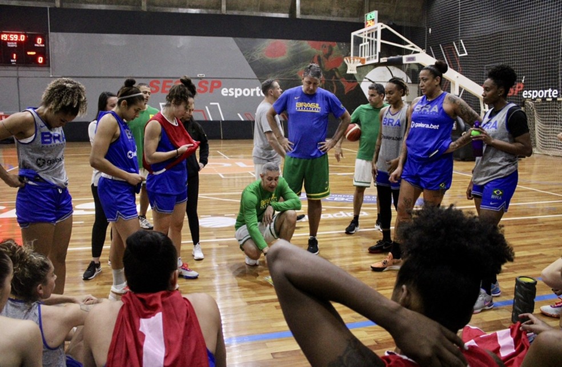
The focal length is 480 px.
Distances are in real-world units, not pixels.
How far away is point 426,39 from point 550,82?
20.2 ft

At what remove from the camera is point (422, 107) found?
436cm

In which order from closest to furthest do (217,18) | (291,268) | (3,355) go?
(291,268) < (3,355) < (217,18)

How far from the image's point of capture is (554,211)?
7.16 meters

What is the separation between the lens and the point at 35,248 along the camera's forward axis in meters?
3.21

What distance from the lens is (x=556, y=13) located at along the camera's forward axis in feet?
45.7

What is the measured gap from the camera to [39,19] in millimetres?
16203

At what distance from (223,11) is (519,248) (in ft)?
51.7

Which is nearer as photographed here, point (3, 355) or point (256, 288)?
point (3, 355)

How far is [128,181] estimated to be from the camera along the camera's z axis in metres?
3.60

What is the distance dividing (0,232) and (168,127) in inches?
124

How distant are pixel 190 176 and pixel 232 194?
349cm

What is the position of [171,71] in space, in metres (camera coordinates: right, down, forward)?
(-4.05, -4.14, 17.61)

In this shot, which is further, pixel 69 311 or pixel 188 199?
pixel 188 199

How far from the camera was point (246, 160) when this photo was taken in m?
12.6

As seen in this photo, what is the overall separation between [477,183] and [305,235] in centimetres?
243

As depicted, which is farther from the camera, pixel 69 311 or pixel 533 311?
pixel 533 311

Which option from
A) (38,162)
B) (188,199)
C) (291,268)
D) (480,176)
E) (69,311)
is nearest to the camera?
(291,268)

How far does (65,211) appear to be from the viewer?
334 centimetres

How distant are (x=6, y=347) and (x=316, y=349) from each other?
1086 millimetres

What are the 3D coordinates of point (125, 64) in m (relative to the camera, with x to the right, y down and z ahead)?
(-5.58, -4.29, 17.11)

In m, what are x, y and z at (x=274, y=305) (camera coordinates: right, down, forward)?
(-0.05, 0.99, 3.87)

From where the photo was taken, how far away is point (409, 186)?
175 inches
